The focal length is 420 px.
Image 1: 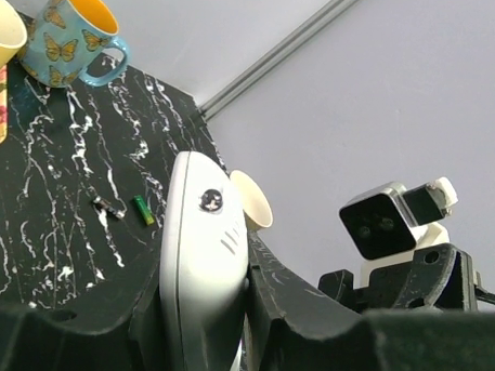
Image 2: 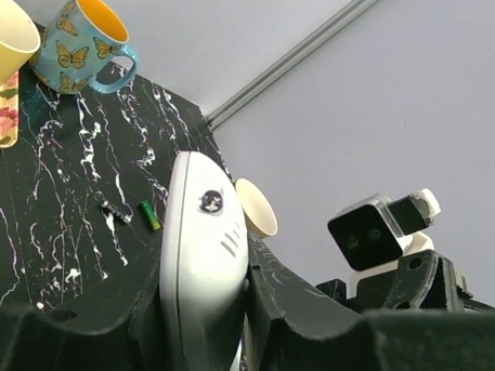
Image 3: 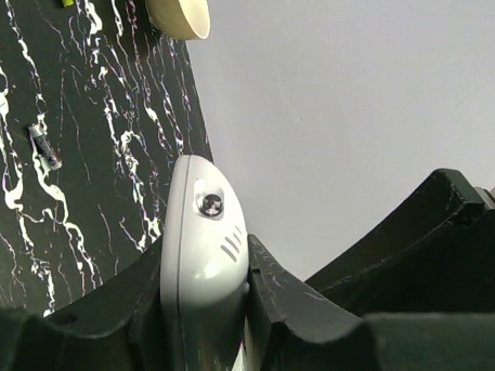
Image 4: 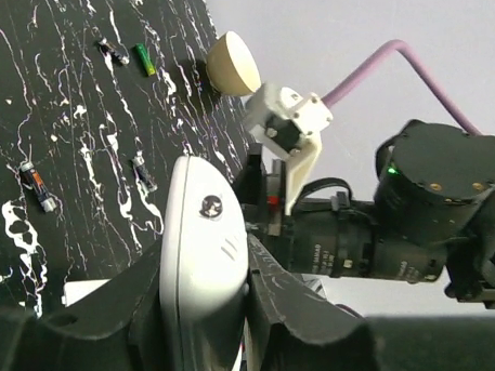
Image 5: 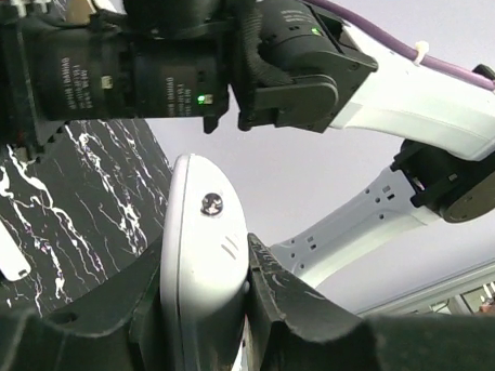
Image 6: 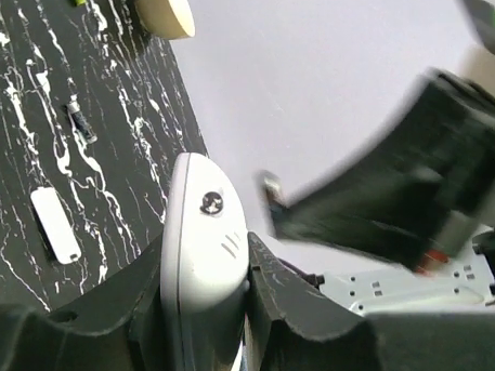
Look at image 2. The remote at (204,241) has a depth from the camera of 8.9cm.
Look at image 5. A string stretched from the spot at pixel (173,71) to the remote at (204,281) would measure 17.5cm.
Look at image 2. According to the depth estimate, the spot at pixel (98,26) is 56.0cm from the camera.
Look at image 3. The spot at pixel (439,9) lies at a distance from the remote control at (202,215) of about 70.4cm.
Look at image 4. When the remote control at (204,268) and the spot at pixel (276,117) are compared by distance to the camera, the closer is the remote control at (204,268).
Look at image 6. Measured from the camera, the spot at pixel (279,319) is 7.4cm away.
